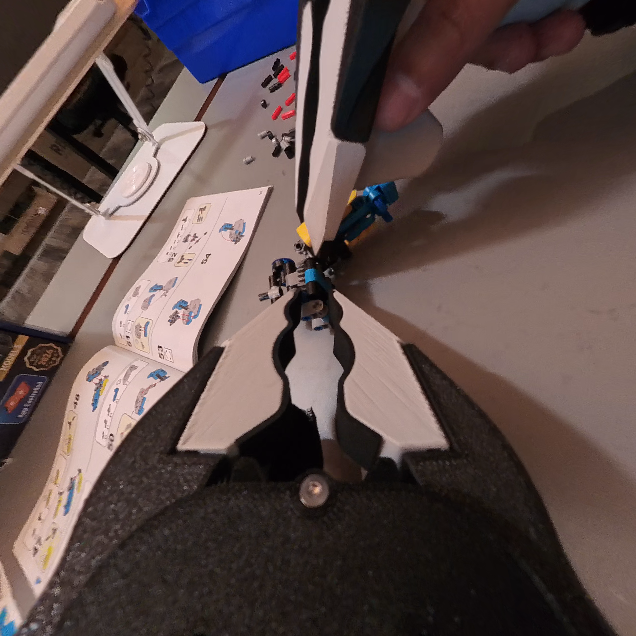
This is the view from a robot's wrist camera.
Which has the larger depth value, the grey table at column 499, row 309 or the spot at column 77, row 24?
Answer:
spot at column 77, row 24
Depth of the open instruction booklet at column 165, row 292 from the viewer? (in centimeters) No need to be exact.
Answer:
25
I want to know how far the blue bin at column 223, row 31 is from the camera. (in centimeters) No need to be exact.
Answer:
35
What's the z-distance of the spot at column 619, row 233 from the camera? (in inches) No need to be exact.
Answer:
5
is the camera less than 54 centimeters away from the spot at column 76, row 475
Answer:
Yep
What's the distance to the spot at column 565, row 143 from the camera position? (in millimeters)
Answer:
147
